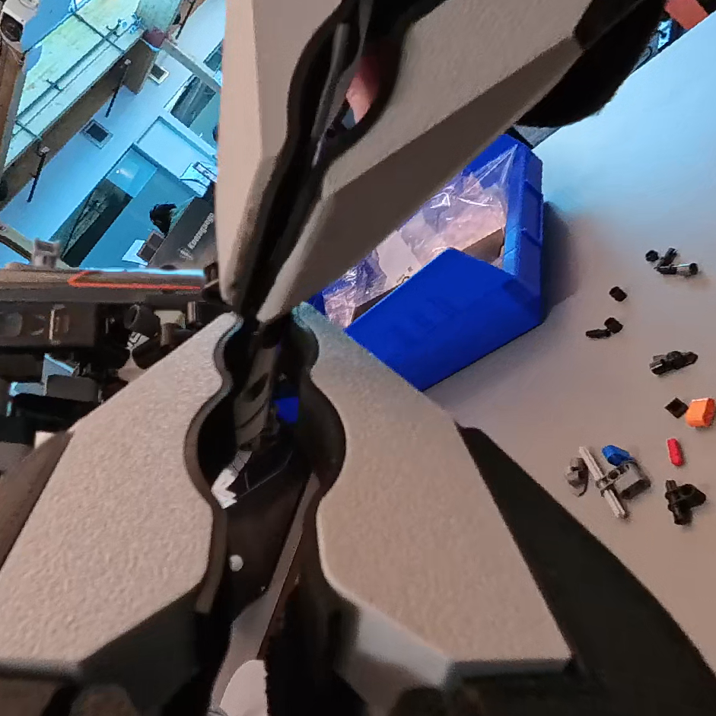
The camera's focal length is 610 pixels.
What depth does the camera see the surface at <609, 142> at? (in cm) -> 59.2 cm
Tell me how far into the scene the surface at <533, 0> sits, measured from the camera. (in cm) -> 9.7 cm
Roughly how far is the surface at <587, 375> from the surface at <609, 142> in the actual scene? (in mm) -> 275 mm
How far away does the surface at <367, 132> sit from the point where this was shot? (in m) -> 0.097 m
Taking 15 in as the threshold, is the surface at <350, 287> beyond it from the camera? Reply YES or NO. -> YES
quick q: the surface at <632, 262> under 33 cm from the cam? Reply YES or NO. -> NO
